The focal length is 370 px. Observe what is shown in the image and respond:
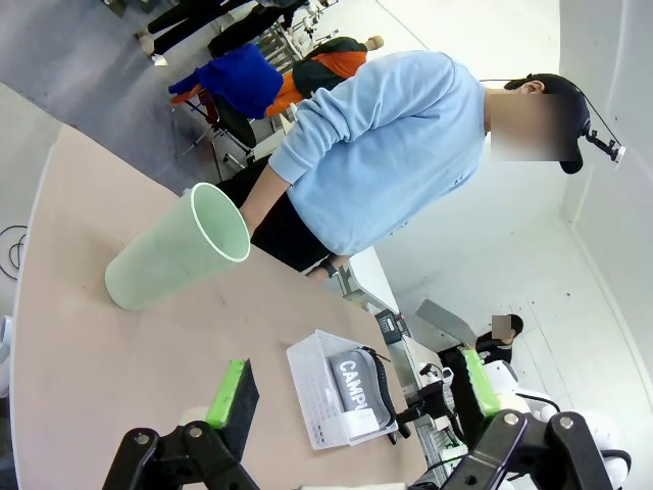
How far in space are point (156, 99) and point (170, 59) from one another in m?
0.742

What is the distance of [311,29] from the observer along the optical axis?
4.147 metres

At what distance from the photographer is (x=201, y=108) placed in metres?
2.649

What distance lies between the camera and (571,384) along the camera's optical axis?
2.812 meters

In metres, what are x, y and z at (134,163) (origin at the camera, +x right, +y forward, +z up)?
(-1.081, 1.745, 0.538)

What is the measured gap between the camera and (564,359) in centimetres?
293.1

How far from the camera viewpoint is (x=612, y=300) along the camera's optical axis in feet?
9.423

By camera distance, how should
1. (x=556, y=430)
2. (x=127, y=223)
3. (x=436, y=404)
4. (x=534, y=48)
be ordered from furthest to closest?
(x=534, y=48)
(x=436, y=404)
(x=127, y=223)
(x=556, y=430)

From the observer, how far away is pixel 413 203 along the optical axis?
0.912 m

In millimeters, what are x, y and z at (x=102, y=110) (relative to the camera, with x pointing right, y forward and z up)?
(-1269, 1624, 836)

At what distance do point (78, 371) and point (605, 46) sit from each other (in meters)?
3.074

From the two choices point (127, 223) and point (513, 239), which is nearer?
point (127, 223)

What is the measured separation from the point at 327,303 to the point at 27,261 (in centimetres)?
76.0

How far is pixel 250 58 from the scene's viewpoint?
2.188 m

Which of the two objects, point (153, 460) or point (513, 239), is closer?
point (153, 460)

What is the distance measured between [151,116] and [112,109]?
0.366 metres

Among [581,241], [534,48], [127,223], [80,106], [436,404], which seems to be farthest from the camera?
[581,241]

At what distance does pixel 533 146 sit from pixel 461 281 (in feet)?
10.292

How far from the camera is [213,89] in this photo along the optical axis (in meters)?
2.178

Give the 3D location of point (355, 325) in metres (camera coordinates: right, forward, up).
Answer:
(0.064, 1.091, -0.185)

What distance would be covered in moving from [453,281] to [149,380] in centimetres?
373.9

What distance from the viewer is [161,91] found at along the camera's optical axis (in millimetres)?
2275

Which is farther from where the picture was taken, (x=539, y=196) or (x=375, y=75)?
(x=539, y=196)
